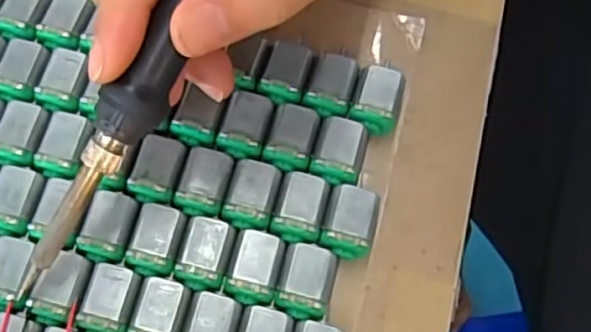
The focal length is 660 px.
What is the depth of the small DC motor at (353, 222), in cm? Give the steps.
Opposite edges: (358, 186), (340, 258)
Physical span: about 2.9 cm
Span in pixels = sqrt((358 - 340)^2 + (258 - 186)^2) = 74 px
Distance from the camera = focal length * physical span / span in pixels = 660 * 2.9 / 74 = 25.9 cm
